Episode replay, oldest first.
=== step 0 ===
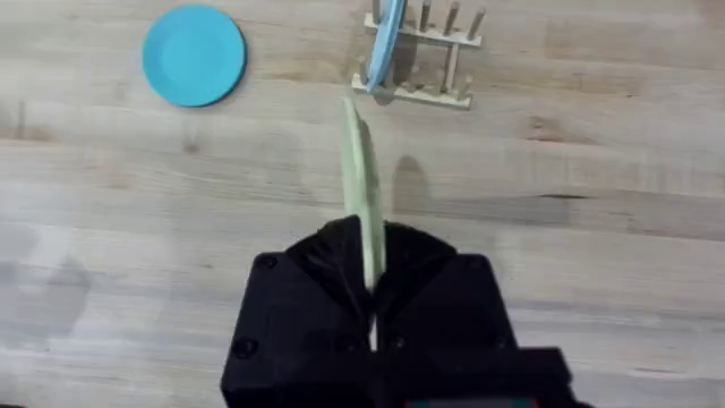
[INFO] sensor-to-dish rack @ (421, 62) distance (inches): 17.9
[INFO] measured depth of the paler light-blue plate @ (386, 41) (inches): 13.6
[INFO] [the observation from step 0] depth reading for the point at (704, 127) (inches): 17.3
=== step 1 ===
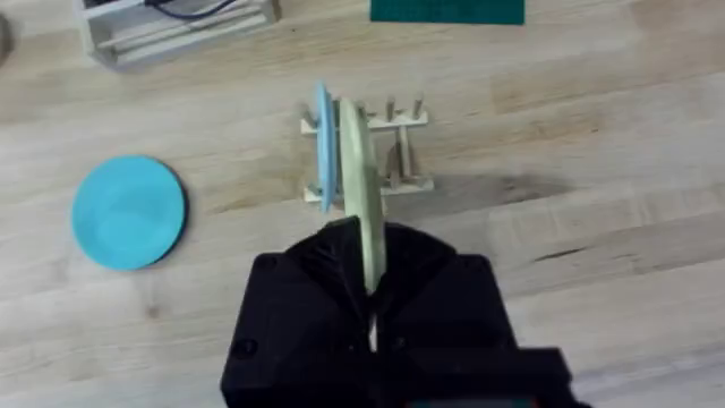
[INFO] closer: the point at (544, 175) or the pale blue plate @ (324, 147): pale blue plate @ (324, 147)
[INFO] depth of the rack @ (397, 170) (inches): 16.4
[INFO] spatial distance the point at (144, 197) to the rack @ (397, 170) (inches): 10.1
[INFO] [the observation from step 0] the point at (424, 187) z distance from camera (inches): 17.5
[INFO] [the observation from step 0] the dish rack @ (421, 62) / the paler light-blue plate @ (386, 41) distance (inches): 4.6
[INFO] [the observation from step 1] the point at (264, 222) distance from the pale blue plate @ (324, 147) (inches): 5.7
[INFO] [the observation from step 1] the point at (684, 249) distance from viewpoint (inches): 15.8
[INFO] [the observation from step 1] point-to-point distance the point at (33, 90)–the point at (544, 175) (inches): 21.3
